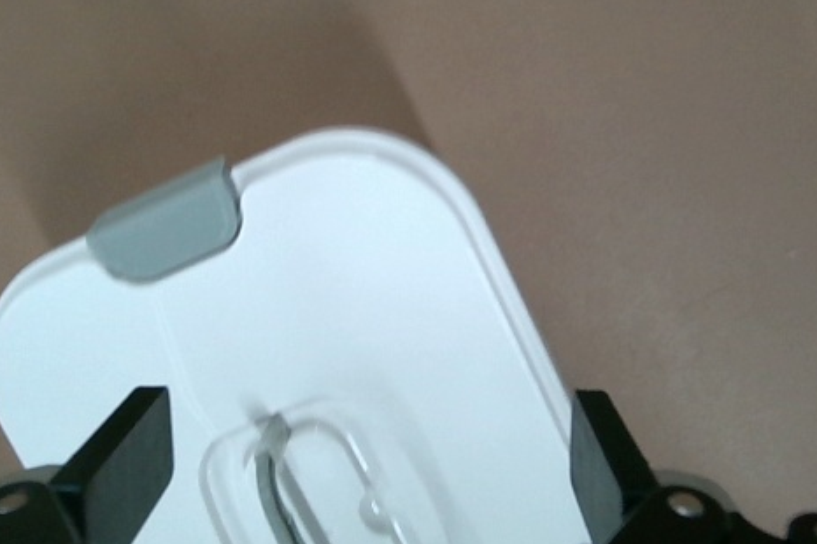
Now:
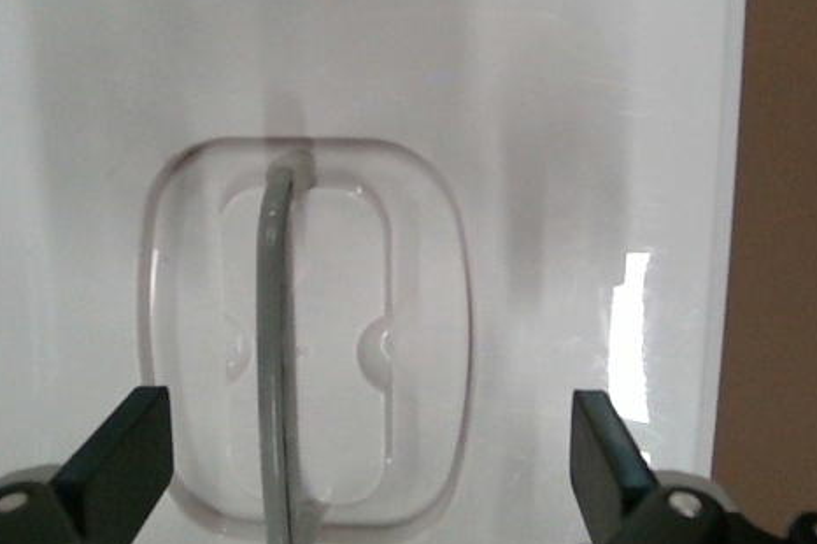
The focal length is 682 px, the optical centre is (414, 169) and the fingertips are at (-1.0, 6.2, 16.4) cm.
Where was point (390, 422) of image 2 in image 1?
out of view
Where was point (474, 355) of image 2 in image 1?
[433, 490]
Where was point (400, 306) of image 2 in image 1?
[375, 479]
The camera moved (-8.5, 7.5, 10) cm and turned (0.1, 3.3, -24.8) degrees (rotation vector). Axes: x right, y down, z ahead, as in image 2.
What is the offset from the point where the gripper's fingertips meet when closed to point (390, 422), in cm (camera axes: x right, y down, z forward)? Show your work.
Match in image 1: out of view, so can't triangulate
Depth by eye ≈ 19.7 cm
Right of the camera = (x − centre x) × depth ÷ focal length = (390 − 414) × 19.7 ÷ 682 = -0.7 cm
Down from the camera = (y − centre y) × depth ÷ focal length = (422 − 169) × 19.7 ÷ 682 = 7.3 cm
Offset = (right, down, depth) − fingertips = (-0.7, 7.3, 19.7) − (-1.0, 6.2, 16.4) = (0.3, 1.1, 3.3) cm
Is that point where the fingertips would close? no
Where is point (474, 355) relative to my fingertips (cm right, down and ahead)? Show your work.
Match in image 1: (433, 490)
Lens distortion: small
Corrected for the turn = (433, 490) rotated by (-0.1, -3.3, 24.8) degrees = (257, 463)
Parallax in x = 257 − 474 = -217 px
Pixels from centre = 257 − 414 = -157 px
Depth = (focal length × move right − pixels from centre × move ahead) ÷ parallax = (682 × (-8.5) − (-157) × 10) ÷ (-217) = (-5797 − (-1570)) ÷ (-217) = -4227 ÷ (-217) = 19.5 cm
Right of the camera = (x − centre x) × depth ÷ focal length = (474 − 414) × 19.5 ÷ 682 = 1.7 cm
Down from the camera = (y − centre y) × depth ÷ focal length = (355 − 169) × 19.5 ÷ 682 = 5.3 cm
Offset = (right, down, depth) − fingertips = (1.7, 5.3, 19.5) − (-1.0, 6.2, 16.4) = (2.7, -0.9, 3.1) cm
Is that point where the fingertips would close? no
